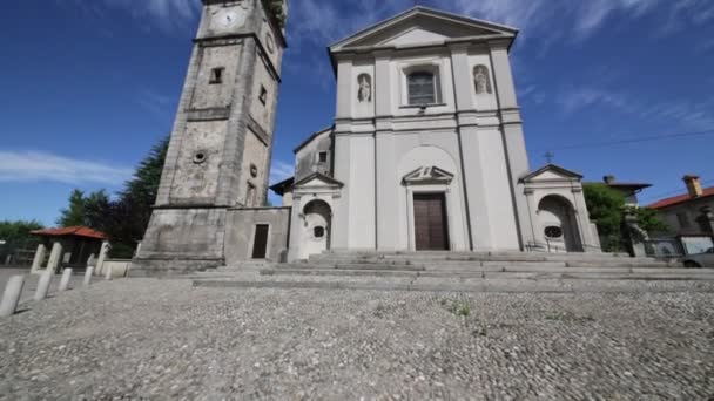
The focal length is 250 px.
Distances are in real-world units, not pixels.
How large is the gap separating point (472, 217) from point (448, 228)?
100 centimetres

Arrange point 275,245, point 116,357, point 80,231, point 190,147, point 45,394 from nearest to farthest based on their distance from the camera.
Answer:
1. point 45,394
2. point 116,357
3. point 275,245
4. point 190,147
5. point 80,231

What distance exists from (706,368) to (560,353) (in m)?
0.98

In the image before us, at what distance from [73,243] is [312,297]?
24.1 meters

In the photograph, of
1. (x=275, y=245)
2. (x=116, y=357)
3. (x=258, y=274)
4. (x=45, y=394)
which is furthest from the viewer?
(x=275, y=245)

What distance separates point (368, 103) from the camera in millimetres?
12133

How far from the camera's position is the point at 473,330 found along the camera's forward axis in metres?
3.05

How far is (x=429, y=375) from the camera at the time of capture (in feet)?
6.88

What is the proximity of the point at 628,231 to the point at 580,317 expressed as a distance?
27.9 feet

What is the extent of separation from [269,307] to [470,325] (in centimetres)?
299

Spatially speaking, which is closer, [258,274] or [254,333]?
[254,333]

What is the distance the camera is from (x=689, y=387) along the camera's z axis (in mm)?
1834

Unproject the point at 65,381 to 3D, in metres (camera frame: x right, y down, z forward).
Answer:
(-2.40, 1.49, 2.09)

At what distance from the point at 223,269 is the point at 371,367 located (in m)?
8.26

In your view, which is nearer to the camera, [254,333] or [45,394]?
[45,394]

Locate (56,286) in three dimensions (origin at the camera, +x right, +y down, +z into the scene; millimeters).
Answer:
(-9564, 2751, 8109)

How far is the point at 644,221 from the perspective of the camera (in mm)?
15594

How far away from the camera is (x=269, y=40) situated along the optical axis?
16.6 meters

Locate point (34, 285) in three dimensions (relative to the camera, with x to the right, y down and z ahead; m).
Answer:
(-11.02, 2.91, 8.70)

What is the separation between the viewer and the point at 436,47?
12.4 metres

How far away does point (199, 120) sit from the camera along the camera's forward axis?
12898 millimetres

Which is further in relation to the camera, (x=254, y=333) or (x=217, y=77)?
(x=217, y=77)

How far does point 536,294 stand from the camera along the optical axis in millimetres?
4711
